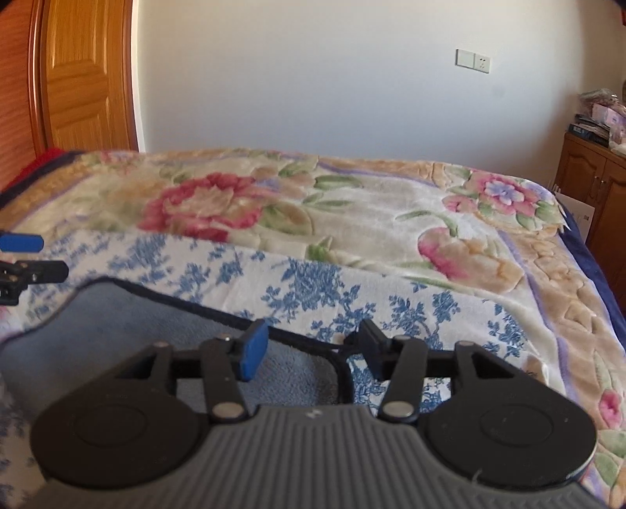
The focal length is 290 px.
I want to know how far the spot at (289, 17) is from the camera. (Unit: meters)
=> Around 1.055m.
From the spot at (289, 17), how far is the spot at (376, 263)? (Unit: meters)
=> Around 1.395m.
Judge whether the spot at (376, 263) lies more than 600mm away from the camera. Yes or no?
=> No.
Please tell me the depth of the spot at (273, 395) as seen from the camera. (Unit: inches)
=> Around 7.0in.
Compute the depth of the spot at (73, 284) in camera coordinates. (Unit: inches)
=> Around 10.5in.
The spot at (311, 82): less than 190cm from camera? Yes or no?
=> Yes.
